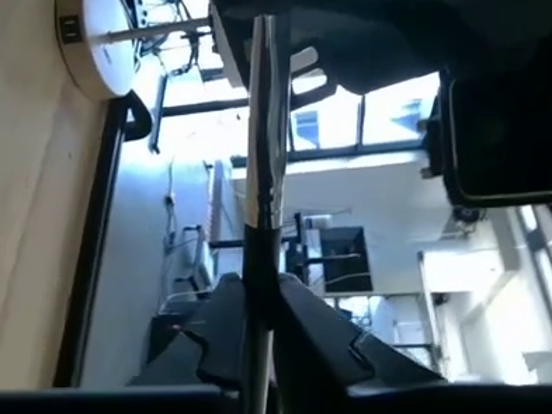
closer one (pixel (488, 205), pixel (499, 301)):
Pixel (488, 205).
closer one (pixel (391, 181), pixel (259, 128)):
Pixel (259, 128).
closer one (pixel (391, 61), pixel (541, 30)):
Pixel (541, 30).
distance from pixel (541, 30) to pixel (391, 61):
3.6 cm.
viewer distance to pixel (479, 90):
15.5 cm.
